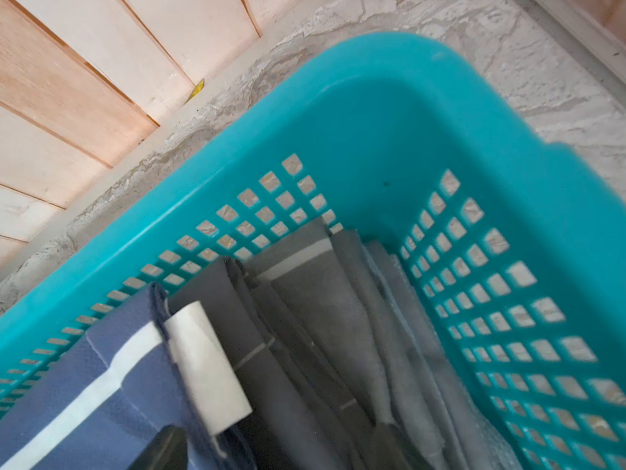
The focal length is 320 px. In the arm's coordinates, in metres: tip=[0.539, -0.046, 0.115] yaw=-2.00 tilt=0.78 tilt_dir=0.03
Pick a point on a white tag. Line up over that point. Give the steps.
White tag: at (200, 359)
Spot straight below the gripper: (313, 425)
Gap right in the picture ≈ -0.034 m
Gap up in the picture ≈ 0.021 m
Picture right, in the arm's axes = (cos(yaw), sin(yaw)) = (cos(-2.00), sin(-2.00)) = (-0.416, -0.909)
Picture up, in the arm's axes = (-sin(yaw), cos(yaw)) = (0.909, -0.416)
Move = gap right × picture right + gap up × picture up = -0.034 × (-0.416, -0.909) + 0.021 × (0.909, -0.416) = (0.033, 0.022) m
Target = tip + move = (0.539, -0.046) + (0.033, 0.022) = (0.572, -0.024) m
Distance to move = √(0.033² + 0.022²) = 0.040 m
Lined up to begin with (within 0.02 m)? 0.040 ≥ 0.02, so no
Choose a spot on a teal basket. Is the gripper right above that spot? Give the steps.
Teal basket: at (606, 365)
Spot straight below the gripper: (313, 425)
Gap right in the picture ≈ 0.077 m
Gap up in the picture ≈ 0.023 m
Picture right, in the arm's axes = (cos(yaw), sin(yaw)) = (cos(-2.00), sin(-2.00)) = (-0.416, -0.909)
Picture up, in the arm's axes = (-sin(yaw), cos(yaw)) = (0.909, -0.416)
Move = gap right × picture right + gap up × picture up = 0.077 × (-0.416, -0.909) + 0.023 × (0.909, -0.416) = (-0.011, -0.080) m
Target = tip + move = (0.539, -0.046) + (-0.011, -0.080) = (0.528, -0.126) m
Distance to move = √((-0.011)² + (-0.080)²) = 0.081 m
Lined up (within 0.02 m)? 0.081 ≥ 0.02, so no
